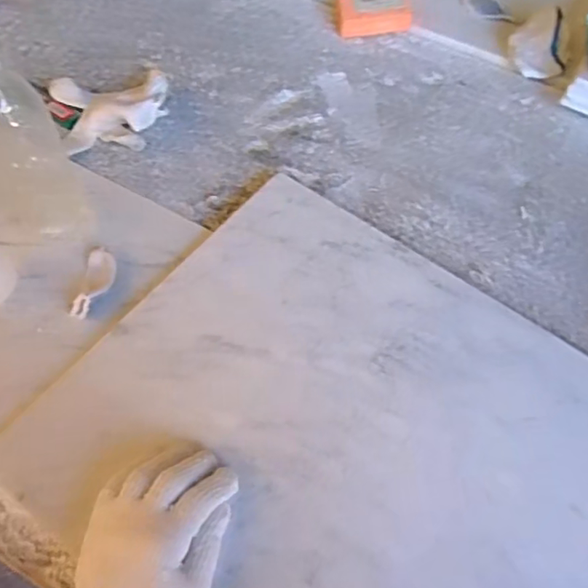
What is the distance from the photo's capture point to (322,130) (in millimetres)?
661

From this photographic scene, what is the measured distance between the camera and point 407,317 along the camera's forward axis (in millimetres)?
501

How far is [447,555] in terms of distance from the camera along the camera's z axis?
39.5 cm

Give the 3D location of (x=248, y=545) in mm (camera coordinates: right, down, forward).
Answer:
(-34, 188, 386)

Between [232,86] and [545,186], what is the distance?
0.40 m

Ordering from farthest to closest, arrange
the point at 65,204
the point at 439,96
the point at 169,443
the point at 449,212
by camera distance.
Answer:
the point at 439,96, the point at 449,212, the point at 65,204, the point at 169,443

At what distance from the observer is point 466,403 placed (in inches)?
18.18

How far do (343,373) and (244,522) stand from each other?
150mm

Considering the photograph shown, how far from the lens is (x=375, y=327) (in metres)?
0.49

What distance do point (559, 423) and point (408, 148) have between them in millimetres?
356

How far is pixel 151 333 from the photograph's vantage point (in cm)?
47.7

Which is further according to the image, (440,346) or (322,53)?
(322,53)

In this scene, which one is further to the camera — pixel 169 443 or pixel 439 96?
pixel 439 96

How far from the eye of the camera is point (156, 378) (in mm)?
454

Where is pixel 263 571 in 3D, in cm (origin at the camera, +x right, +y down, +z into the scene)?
(-2.2, 20.4, 37.8)

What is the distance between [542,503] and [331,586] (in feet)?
0.59

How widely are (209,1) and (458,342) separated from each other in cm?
61.0

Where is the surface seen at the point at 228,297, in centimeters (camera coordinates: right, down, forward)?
(-6.1, 0.4, 49.9)

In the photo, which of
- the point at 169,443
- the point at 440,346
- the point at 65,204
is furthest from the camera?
the point at 65,204

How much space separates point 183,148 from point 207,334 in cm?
25.7

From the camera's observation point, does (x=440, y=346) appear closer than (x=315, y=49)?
Yes

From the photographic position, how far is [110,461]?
1.335 feet

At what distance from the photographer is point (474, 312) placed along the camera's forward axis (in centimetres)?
51.2
